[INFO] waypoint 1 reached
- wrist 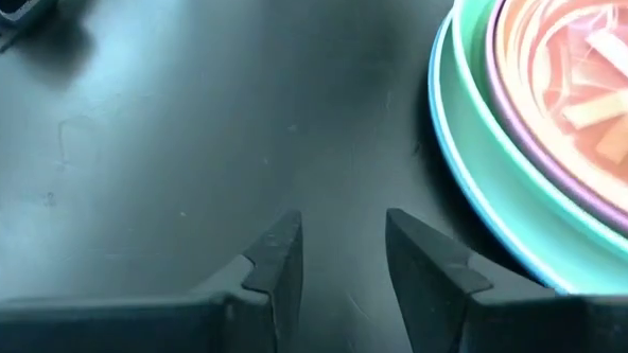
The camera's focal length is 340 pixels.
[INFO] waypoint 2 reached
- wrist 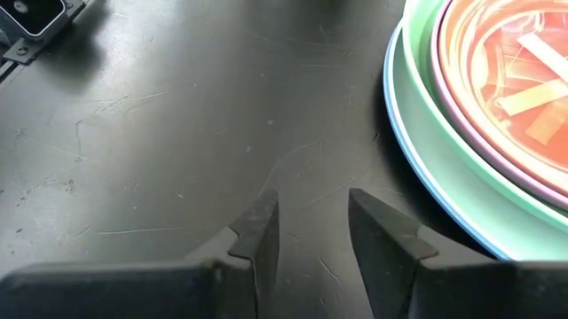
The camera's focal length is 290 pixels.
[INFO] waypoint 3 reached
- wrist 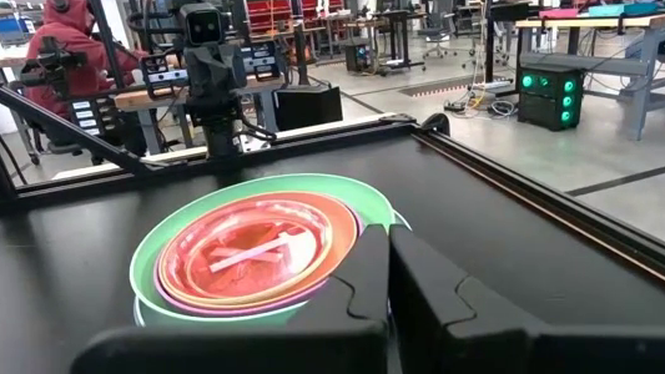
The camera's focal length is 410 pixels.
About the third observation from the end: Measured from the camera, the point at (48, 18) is 24.7 centimeters away.
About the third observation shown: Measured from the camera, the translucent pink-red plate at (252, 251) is 38.3 centimeters away.
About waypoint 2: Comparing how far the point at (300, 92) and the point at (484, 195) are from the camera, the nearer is the point at (484, 195).
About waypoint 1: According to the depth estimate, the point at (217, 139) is 20.1 centimeters from the camera.
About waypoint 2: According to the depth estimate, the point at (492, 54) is 18.0 centimeters from the camera.
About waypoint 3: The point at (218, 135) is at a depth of 72.8 centimeters.
